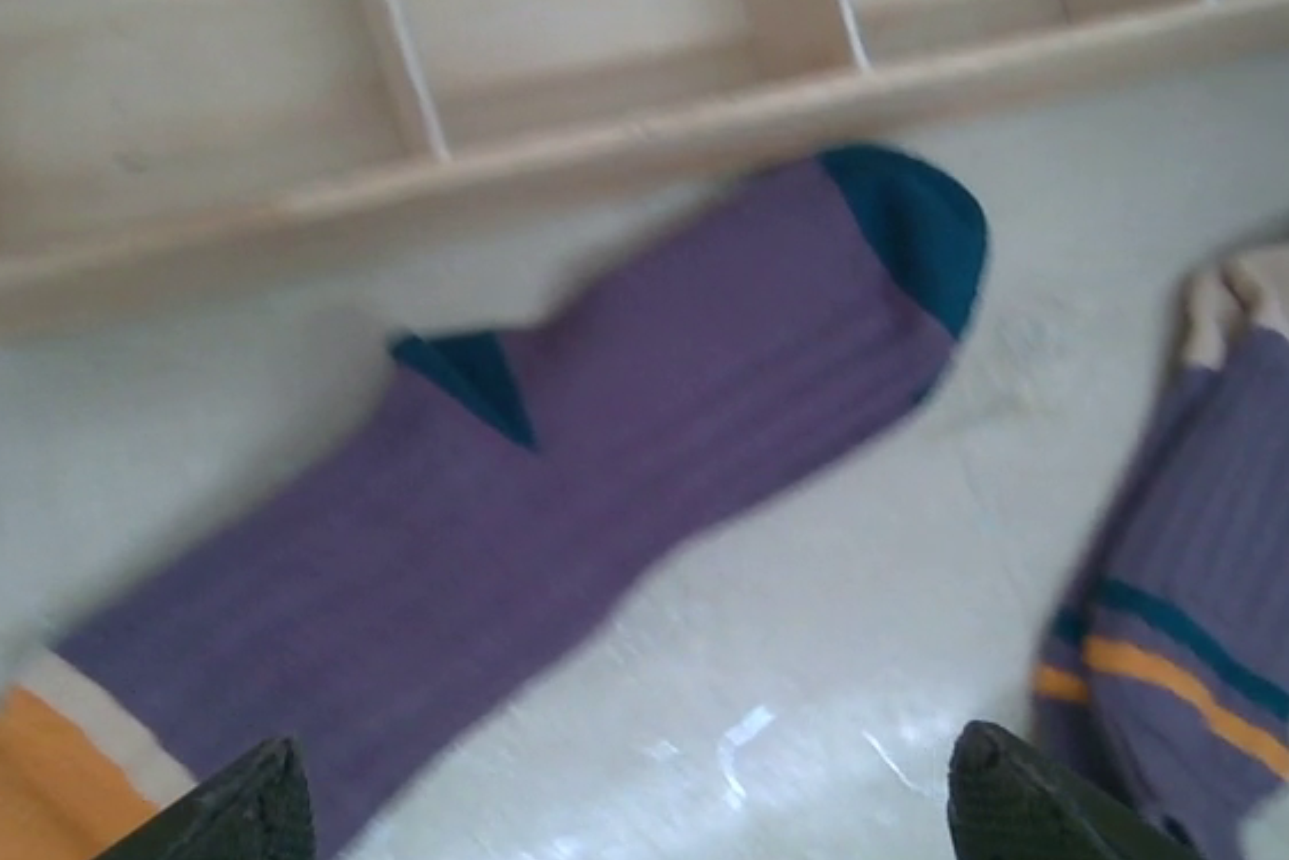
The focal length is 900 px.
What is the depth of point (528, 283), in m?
0.25
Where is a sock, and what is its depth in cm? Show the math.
Position in the image: (528, 464)
Edges: (117, 793), (928, 165)
Size in the image = sqrt((928 - 117)**2 + (793 - 165)**2) = 1026 px
True size ~ 27.5 cm
Depth = focal length * true size / size in the image = 900 * 27.5 / 1026 = 24.1 cm
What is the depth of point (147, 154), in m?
0.23
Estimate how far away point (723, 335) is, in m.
0.25
